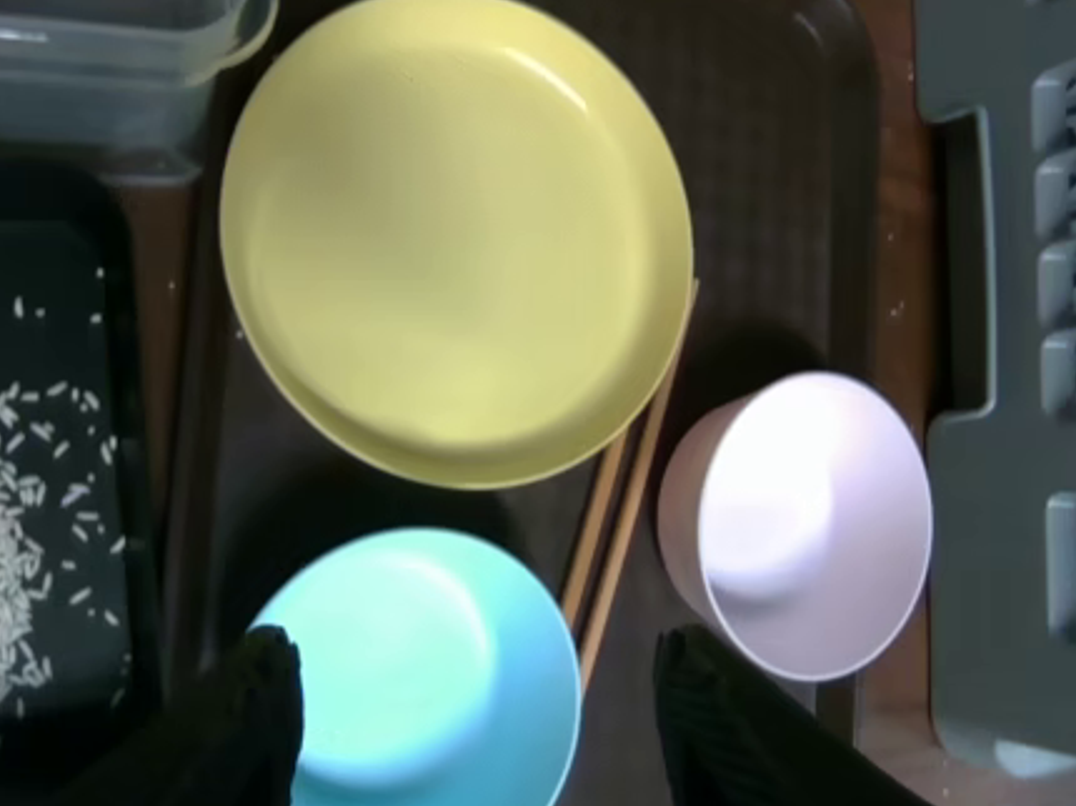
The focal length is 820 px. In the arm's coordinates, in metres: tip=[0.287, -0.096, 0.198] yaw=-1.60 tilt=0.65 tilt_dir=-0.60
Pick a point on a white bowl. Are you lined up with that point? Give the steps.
White bowl: pixel (796, 499)
Spot straight below the gripper: (243, 517)
Error right in the image ≈ 0.245 m
Error up in the image ≈ 0.003 m
Image right, in the arm's axes = (cos(yaw), sin(yaw)) = (cos(-1.60), sin(-1.60)) = (-0.029, -1.000)
Image up, in the arm's axes = (-sin(yaw), cos(yaw)) = (1.000, -0.029)
Move = error right * image right + error up * image up = 0.245 * (-0.029, -1.000) + 0.003 * (1.000, -0.029) = (-0.004, -0.245) m
New position = tip + move = (0.287, -0.096) + (-0.004, -0.245) = (0.283, -0.341) m
Distance to move = sqrt((-0.004)^2 + (-0.245)^2) = 0.245 m
Lined up (within 0.02 m)? 0.245 >= 0.02, so no
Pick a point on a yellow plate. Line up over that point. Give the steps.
Yellow plate: pixel (456, 239)
Spot straight below the gripper: (243, 517)
Error right in the image ≈ 0.076 m
Error up in the image ≈ 0.105 m
Image right, in the arm's axes = (cos(yaw), sin(yaw)) = (cos(-1.60), sin(-1.60)) = (-0.029, -1.000)
Image up, in the arm's axes = (-sin(yaw), cos(yaw)) = (1.000, -0.029)
Move = error right * image right + error up * image up = 0.076 * (-0.029, -1.000) + 0.105 * (1.000, -0.029) = (0.103, -0.079) m
New position = tip + move = (0.287, -0.096) + (0.103, -0.079) = (0.390, -0.175) m
Distance to move = sqrt(0.103^2 + (-0.079)^2) = 0.130 m
Lined up before the move (within 0.02 m)? 0.130 >= 0.02, so no
